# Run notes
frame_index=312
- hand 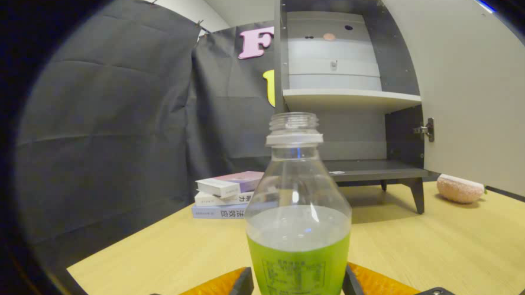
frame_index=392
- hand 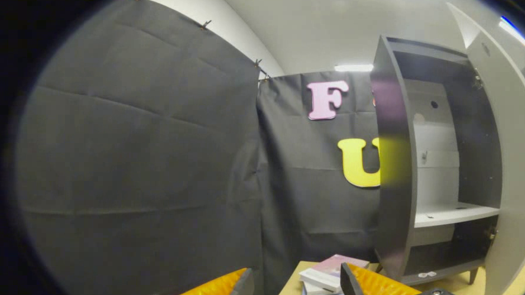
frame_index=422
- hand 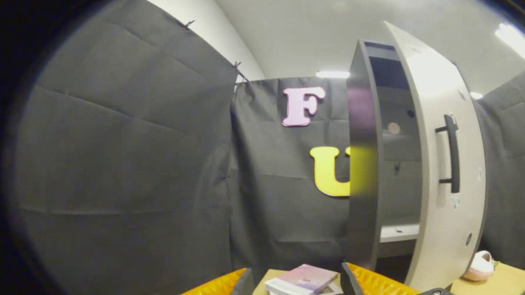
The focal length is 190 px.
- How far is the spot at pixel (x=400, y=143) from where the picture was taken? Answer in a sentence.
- Seen from the camera, the spot at pixel (x=400, y=143) lies at a depth of 626 mm.
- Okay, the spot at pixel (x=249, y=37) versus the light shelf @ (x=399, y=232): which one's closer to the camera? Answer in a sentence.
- The nearer to the camera, of the spot at pixel (x=249, y=37) and the light shelf @ (x=399, y=232), is the light shelf @ (x=399, y=232).
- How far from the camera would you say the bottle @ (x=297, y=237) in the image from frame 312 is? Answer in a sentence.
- The bottle @ (x=297, y=237) in the image from frame 312 is at a depth of 88 mm.
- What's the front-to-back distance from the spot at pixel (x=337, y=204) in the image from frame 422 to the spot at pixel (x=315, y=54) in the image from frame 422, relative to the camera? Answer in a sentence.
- Compared with the spot at pixel (x=337, y=204) in the image from frame 422, the spot at pixel (x=315, y=54) in the image from frame 422 is farther from the lens by 1849 mm.
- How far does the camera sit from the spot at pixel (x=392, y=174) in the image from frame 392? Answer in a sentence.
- Looking through the camera, the spot at pixel (x=392, y=174) in the image from frame 392 is about 494 mm away.
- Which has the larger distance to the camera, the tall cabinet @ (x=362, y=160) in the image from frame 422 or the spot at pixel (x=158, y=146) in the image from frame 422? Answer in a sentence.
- As for the tall cabinet @ (x=362, y=160) in the image from frame 422 and the spot at pixel (x=158, y=146) in the image from frame 422, the farther away is the spot at pixel (x=158, y=146) in the image from frame 422.
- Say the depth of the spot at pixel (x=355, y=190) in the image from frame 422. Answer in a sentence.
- Along the camera's viewing axis, the spot at pixel (x=355, y=190) in the image from frame 422 is 578 mm out.
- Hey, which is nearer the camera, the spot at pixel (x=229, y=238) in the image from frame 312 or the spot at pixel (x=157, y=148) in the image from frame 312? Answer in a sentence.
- Out of the spot at pixel (x=229, y=238) in the image from frame 312 and the spot at pixel (x=157, y=148) in the image from frame 312, closest to the camera is the spot at pixel (x=229, y=238) in the image from frame 312.
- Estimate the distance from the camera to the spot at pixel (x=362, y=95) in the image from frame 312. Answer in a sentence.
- The depth of the spot at pixel (x=362, y=95) in the image from frame 312 is 362 mm.
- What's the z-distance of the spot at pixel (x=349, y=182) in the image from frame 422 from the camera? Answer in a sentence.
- Judging by eye, the spot at pixel (x=349, y=182) in the image from frame 422 is 964 mm from the camera.
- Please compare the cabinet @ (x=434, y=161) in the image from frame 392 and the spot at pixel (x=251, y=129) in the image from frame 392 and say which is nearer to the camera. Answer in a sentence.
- Comparing how far the cabinet @ (x=434, y=161) in the image from frame 392 and the spot at pixel (x=251, y=129) in the image from frame 392 are from the camera, the nearer is the cabinet @ (x=434, y=161) in the image from frame 392.
